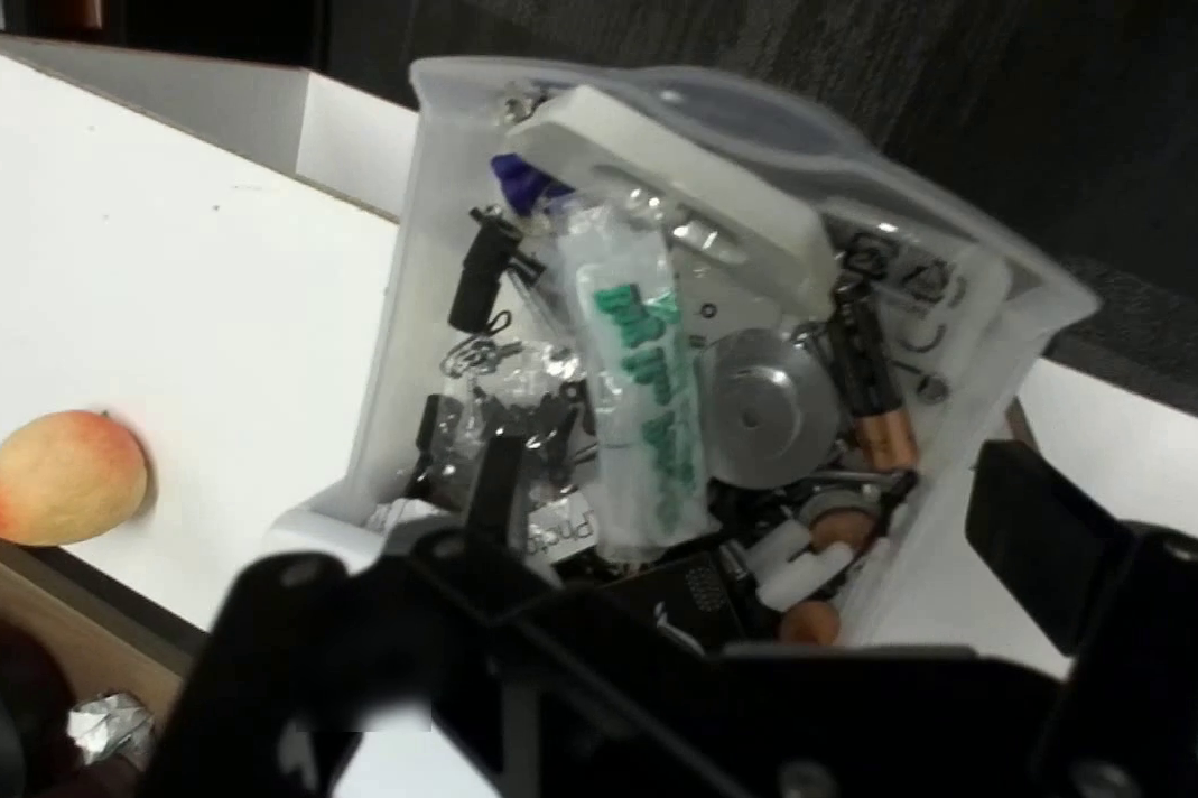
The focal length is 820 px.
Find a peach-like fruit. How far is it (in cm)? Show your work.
Position in the image: (65, 480)
Opposite edges: (60, 413), (67, 545)
Size in pixels = √((67 - 60)² + (545 - 413)²) = 132 px
True size ≈ 7.2 cm
Distance = focal length · true size / size in pixels = 820 · 7.2 / 132 = 44.7 cm
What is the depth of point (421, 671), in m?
0.12
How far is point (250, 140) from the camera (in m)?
0.67
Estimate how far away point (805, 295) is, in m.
0.20
